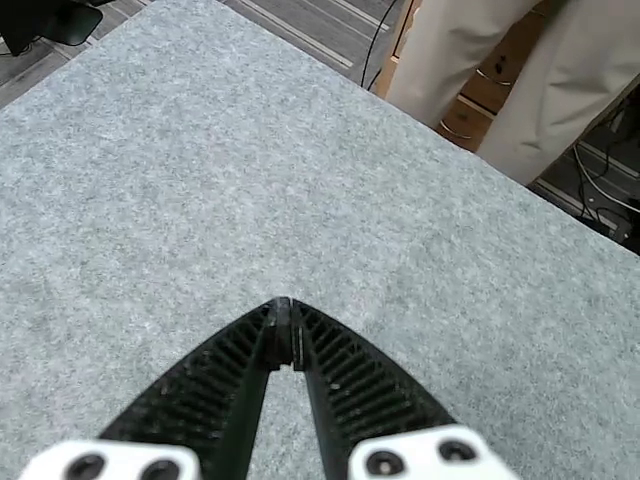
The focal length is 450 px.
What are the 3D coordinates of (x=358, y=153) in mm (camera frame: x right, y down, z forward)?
(48, -77, 439)

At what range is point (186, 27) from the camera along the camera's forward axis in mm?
496

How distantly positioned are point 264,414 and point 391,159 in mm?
254

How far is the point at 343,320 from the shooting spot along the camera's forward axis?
370 mm

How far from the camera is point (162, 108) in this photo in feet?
1.476

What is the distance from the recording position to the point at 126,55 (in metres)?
0.477

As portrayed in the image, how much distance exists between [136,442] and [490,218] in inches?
15.48

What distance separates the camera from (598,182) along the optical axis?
133.6 centimetres

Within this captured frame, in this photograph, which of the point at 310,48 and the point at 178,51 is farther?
the point at 310,48

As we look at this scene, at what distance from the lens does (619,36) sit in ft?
1.973

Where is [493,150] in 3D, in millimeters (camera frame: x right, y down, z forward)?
(353, -159, 875)

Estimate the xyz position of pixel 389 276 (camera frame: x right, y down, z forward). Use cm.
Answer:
(6.9, 3.7, 38.8)

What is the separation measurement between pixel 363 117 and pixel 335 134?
1.42 inches

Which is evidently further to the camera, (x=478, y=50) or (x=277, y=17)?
(x=277, y=17)

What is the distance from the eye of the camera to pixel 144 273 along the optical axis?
1.241ft

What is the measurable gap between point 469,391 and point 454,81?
1.921 feet

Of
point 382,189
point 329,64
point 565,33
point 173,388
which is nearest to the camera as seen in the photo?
point 173,388

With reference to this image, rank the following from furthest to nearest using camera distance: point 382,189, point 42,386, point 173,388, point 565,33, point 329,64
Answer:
point 329,64, point 565,33, point 382,189, point 42,386, point 173,388

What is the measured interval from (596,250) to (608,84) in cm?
39.6

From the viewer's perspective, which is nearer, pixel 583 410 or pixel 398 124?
pixel 583 410

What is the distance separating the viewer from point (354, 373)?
0.316 ft

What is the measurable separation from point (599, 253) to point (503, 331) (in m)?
0.123

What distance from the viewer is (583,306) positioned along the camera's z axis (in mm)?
386
